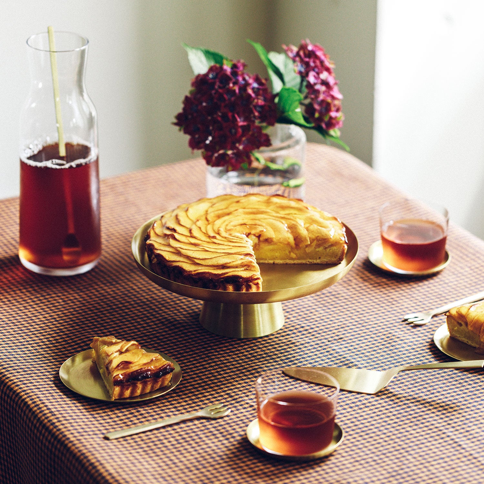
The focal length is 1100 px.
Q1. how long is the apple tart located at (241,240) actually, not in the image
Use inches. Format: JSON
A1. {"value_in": 9}

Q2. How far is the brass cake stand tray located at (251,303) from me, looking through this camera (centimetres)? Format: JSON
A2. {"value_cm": 113}

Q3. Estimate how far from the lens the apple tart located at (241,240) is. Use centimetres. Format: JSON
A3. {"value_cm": 119}

